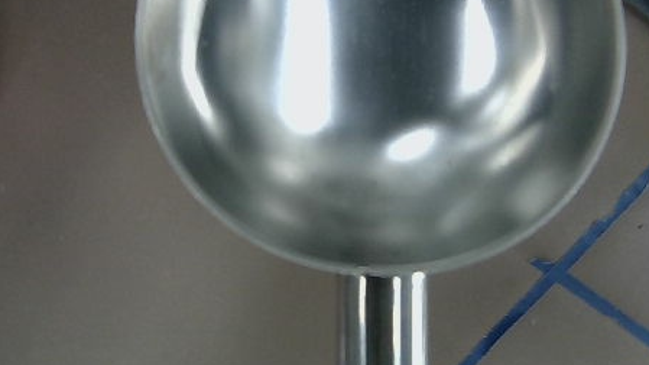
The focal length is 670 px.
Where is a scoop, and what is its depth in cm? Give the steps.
Pixel: (382, 35)
Edges: (155, 128), (609, 128)
Size in pixels = 609 - 155 = 454 px
Real size: about 10.0 cm
Distance from the camera = focal length * real size / size in pixels = 670 * 10.0 / 454 = 14.8 cm
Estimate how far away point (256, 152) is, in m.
0.136
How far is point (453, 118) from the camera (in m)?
0.136
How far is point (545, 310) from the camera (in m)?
0.445
